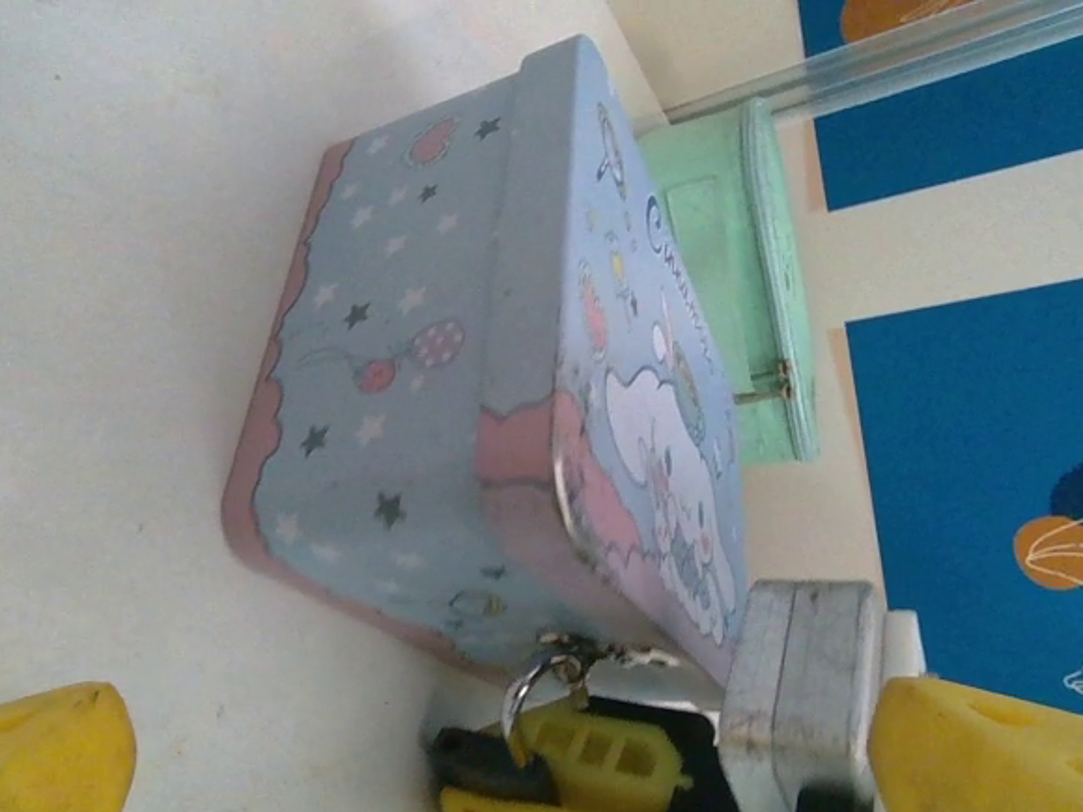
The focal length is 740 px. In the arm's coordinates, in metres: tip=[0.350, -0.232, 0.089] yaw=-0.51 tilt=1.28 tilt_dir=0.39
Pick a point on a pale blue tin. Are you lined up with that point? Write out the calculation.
Pale blue tin: at (430, 355)
Going straight down, the gripper lands at: (118, 721)
Error right in the picture ~ 0.016 m
Error up in the picture ~ 0.065 m
Picture right, in the arm's axes = (cos(yaw), sin(yaw)) = (cos(-0.51), sin(-0.51)) = (0.873, -0.488)
Picture up, in the arm's axes = (-sin(yaw), cos(yaw)) = (0.488, 0.873)
Move = error right * picture right + error up * picture up = 0.016 * (0.873, -0.488) + 0.065 * (0.488, 0.873) = (0.046, 0.049) m
Target = tip + move = (0.350, -0.232) + (0.046, 0.049) = (0.396, -0.183) m
Distance to move = sqrt(0.046**2 + 0.049**2) = 0.067 m
Lined up (within 0.02 m)? 0.067 >= 0.02, so no
